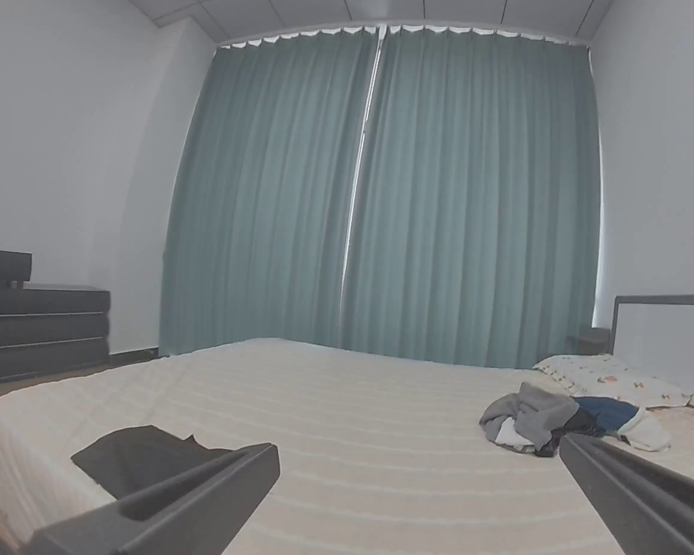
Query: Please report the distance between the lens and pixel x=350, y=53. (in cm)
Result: The camera is 220.4 centimetres from pixel x=350, y=53.
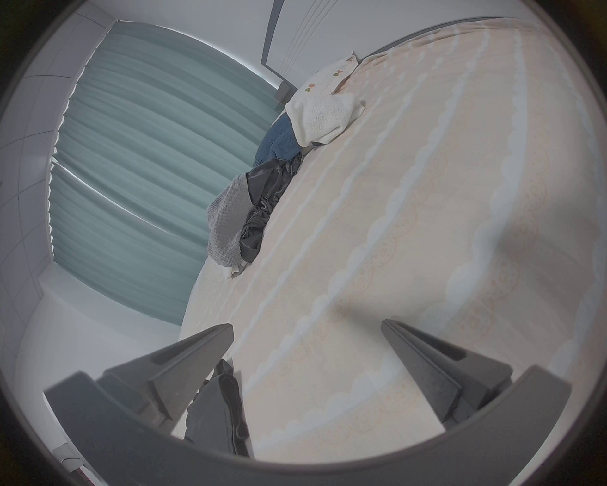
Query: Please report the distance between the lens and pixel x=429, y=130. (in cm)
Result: The camera is 11.8 centimetres from pixel x=429, y=130.
